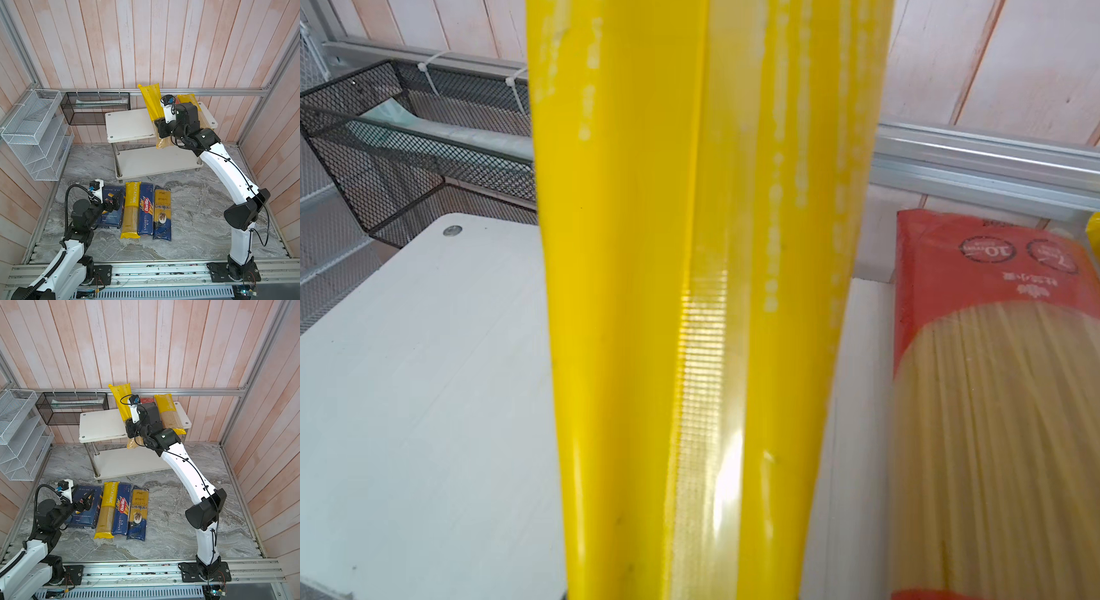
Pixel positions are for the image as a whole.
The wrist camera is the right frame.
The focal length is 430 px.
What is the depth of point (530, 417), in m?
0.18
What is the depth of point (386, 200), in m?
0.47
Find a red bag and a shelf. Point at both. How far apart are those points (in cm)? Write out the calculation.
Red bag: pixel (1014, 412), depth ~ 14.0 cm
Shelf: pixel (380, 379), depth ~ 20.2 cm
Difference in the image plane ~ 24.7 cm
Depth difference = 20.2 - 14.0 = 6.2 cm
Distance = sqrt(difference in the image plane**2 + depth difference**2) = sqrt(24.7**2 + 6.2**2) = 25.5 cm
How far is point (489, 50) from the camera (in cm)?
42.3
